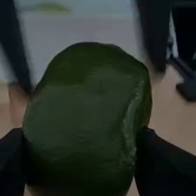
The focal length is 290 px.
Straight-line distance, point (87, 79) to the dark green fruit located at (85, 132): two centimetres.
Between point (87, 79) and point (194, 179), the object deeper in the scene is point (87, 79).
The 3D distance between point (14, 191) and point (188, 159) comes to five centimetres.
